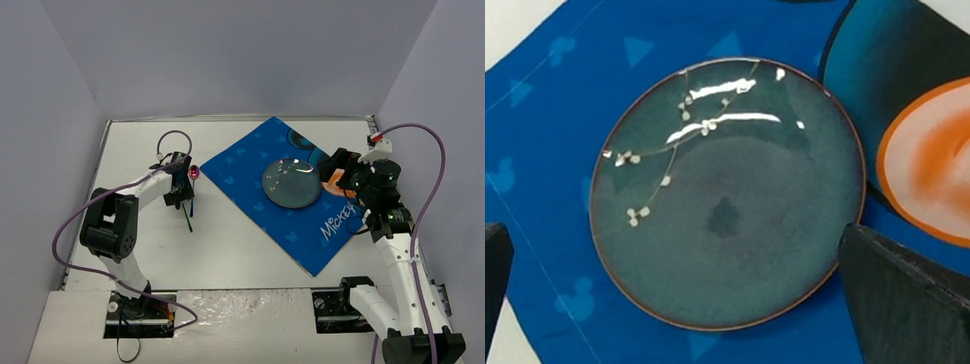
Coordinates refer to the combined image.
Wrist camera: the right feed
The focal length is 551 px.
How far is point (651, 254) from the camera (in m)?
0.424
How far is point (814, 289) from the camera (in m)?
0.360
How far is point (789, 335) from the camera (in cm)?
37.5
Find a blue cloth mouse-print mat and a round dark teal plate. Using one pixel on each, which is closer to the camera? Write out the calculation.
Blue cloth mouse-print mat: pixel (552, 117), depth: about 52.9 cm
Round dark teal plate: pixel (725, 193), depth: about 42.5 cm
Comparison: 42.5 < 52.9
Closer to the camera: round dark teal plate
